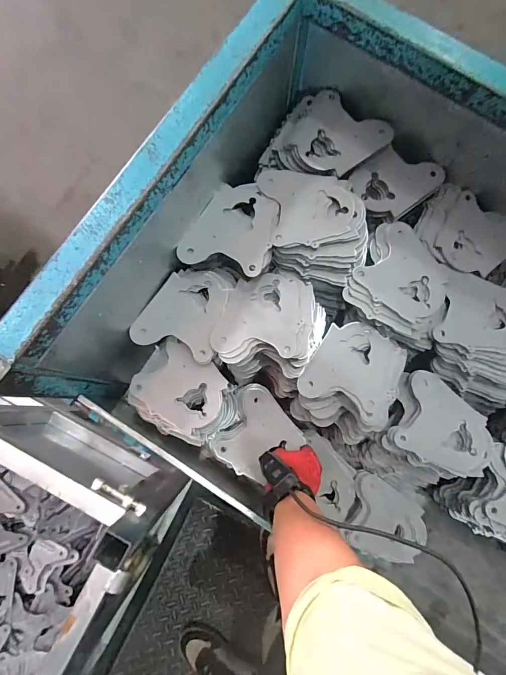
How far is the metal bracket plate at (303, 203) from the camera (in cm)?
61.0
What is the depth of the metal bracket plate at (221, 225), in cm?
59.2
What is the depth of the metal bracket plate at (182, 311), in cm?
59.0
